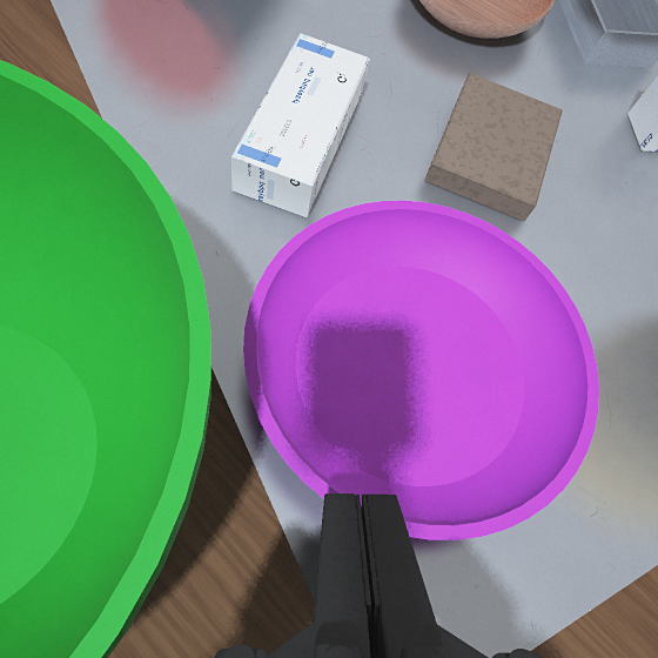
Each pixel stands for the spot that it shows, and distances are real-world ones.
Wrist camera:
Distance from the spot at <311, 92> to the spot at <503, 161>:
7.9 cm
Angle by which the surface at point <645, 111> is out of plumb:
0°
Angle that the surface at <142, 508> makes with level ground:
62°
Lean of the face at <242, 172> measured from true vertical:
0°
